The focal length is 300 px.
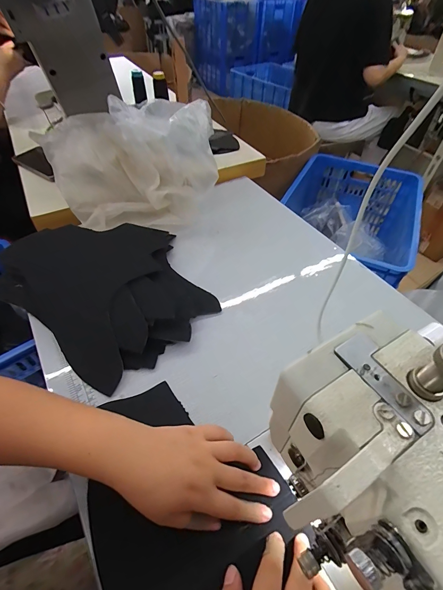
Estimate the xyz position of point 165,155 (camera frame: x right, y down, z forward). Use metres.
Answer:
(-0.111, -0.278, 0.602)

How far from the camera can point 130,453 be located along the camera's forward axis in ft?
0.890

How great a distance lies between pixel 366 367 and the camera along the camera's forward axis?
16.3 centimetres

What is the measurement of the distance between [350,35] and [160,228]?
148.0cm

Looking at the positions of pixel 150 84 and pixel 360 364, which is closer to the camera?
pixel 360 364

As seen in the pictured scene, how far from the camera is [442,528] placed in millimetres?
119

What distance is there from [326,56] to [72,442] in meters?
1.805

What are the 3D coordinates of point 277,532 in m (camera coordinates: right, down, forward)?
(0.053, 0.227, 0.289)

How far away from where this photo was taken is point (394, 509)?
0.126 m

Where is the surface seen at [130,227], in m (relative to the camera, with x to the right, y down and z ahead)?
(-0.166, -0.123, 0.553)

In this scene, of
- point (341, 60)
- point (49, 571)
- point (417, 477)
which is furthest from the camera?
point (341, 60)

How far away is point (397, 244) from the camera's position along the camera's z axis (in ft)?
3.512

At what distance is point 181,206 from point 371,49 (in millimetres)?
1436

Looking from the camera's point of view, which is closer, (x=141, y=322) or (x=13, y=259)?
(x=141, y=322)

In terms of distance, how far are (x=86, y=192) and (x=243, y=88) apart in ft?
6.462

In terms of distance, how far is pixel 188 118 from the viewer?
0.570 metres

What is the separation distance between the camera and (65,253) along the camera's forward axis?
52.5 centimetres

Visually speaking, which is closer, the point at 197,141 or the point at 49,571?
the point at 49,571

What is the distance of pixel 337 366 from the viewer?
0.165 m

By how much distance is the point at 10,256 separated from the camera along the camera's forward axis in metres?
0.495

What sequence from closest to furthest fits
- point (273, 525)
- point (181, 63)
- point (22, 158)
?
point (273, 525), point (22, 158), point (181, 63)

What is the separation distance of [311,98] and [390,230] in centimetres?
79.2

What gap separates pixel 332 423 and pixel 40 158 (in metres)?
0.830
